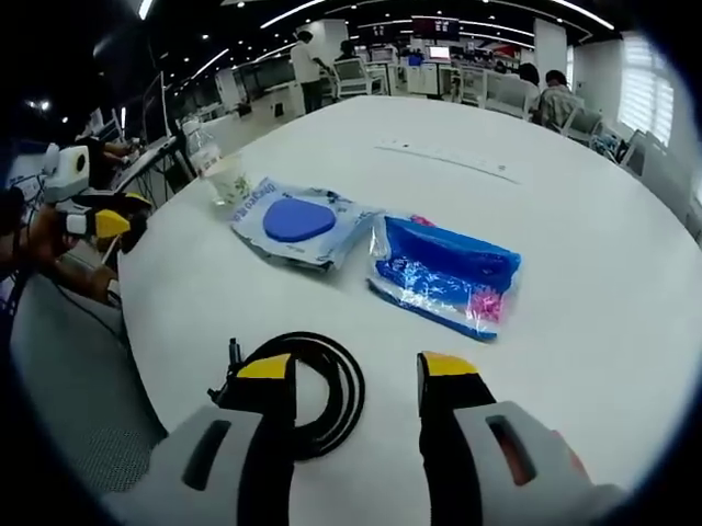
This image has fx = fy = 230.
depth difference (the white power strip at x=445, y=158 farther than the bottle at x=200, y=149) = 8 cm
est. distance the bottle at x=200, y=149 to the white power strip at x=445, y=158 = 43 cm
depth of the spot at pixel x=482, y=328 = 17 cm
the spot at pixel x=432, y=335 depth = 18 cm
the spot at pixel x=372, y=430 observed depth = 13 cm
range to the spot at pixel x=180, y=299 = 24 cm
